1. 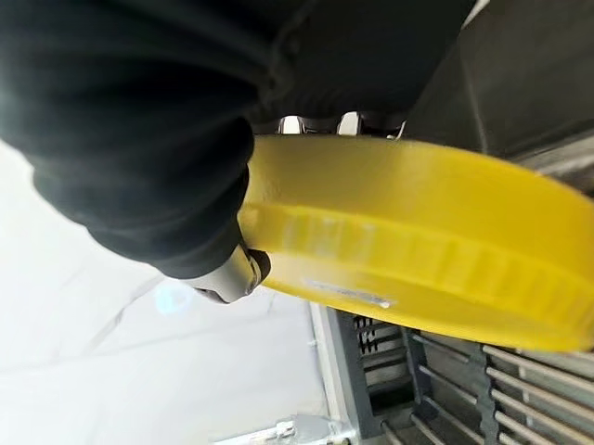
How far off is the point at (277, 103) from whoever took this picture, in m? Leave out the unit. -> 0.093
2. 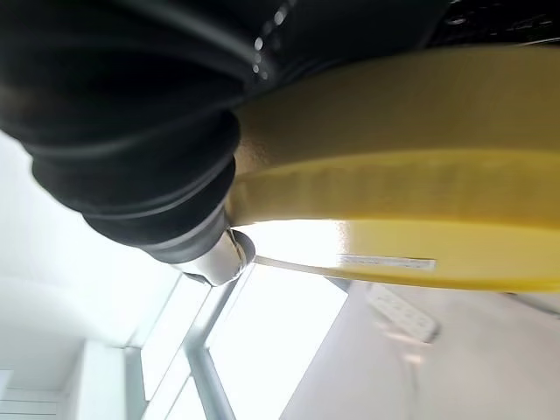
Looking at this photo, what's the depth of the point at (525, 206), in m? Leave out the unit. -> 0.085
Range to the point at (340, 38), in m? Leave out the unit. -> 0.065
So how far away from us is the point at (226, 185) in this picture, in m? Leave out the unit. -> 0.069
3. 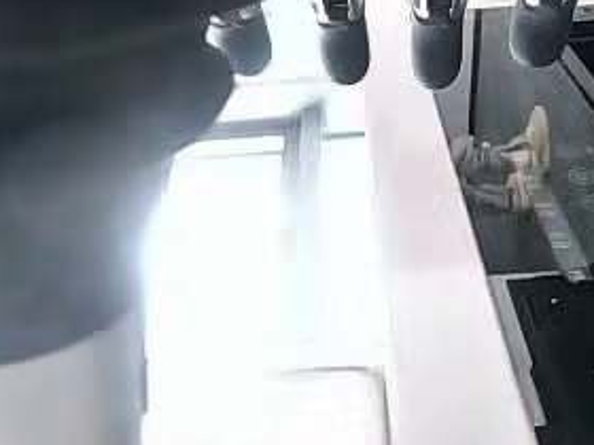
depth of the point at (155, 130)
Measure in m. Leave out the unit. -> 0.064
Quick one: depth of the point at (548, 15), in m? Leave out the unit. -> 0.159
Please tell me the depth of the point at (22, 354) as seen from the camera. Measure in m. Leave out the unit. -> 0.068
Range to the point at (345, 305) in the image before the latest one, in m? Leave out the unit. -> 1.029
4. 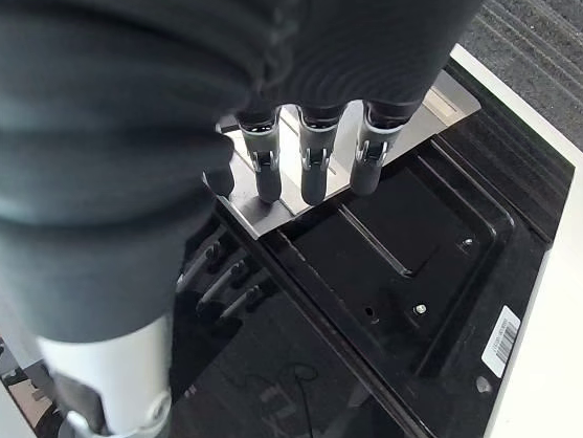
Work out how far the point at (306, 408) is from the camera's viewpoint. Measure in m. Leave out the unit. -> 0.123
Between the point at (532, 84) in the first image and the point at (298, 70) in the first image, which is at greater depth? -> point at (532, 84) in the first image
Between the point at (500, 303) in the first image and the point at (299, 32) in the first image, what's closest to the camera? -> point at (299, 32) in the first image
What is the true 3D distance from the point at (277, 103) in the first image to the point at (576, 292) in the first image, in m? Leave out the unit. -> 0.110
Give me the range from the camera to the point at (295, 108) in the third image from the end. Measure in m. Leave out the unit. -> 0.080
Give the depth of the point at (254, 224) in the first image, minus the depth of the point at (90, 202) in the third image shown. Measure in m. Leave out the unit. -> 0.045
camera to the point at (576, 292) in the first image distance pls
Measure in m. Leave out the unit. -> 0.090
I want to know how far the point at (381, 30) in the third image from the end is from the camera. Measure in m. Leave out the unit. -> 0.064
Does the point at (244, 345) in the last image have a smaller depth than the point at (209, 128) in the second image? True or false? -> False.
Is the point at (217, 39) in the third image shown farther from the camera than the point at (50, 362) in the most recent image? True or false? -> True.
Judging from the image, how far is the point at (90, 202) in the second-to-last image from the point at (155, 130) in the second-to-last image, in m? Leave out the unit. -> 0.009
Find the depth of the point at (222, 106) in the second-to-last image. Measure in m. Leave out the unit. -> 0.071
